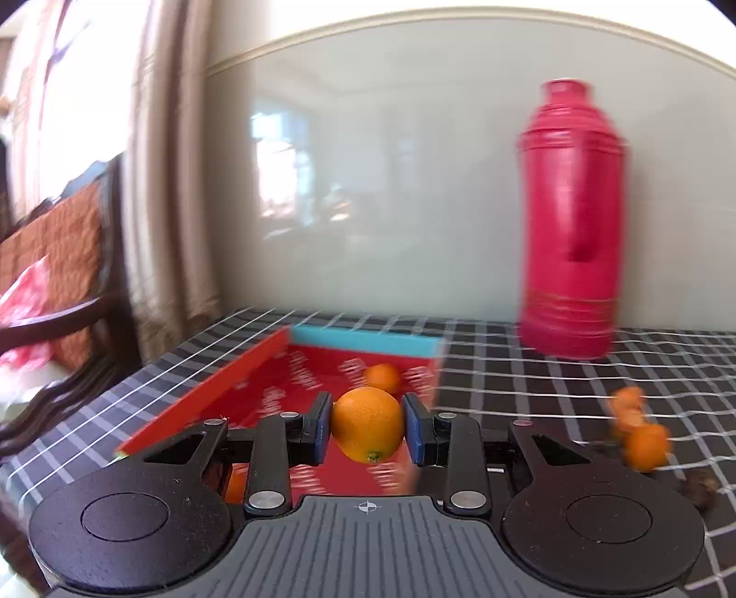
Q: Answer this for the image: the spot at pixel (565, 458) closer to the camera than the spot at pixel (161, 227)?
[A] Yes [B] No
A: [A] Yes
Q: distance from camera to the spot at pixel (582, 322)?
[A] 35.7cm [B] 24.0cm
A: [A] 35.7cm
Q: Is the spot at pixel (549, 137) in excess of 10cm from the lens?
[A] Yes [B] No
A: [A] Yes
Q: How much distance separates the camera from the spot at pixel (161, 365)?
[A] 80.3cm [B] 40.1cm [C] 56.7cm
A: [B] 40.1cm
Q: For this image, is the spot at pixel (223, 247) less than 100cm away from the camera?
[A] Yes [B] No
A: [A] Yes
Q: Give the depth of the spot at pixel (488, 36) relative to the camera.
[A] 39.2cm [B] 75.8cm
A: [A] 39.2cm
Q: Estimate the real-world distance between the spot at pixel (582, 322) and the spot at pixel (161, 227).
[A] 6.7cm [B] 14.5cm [C] 67.5cm [D] 31.3cm
A: [C] 67.5cm
Q: Using depth, how far is the spot at pixel (161, 365) from the spot at pixel (565, 458)?
[A] 26.0cm [B] 46.3cm
A: [B] 46.3cm
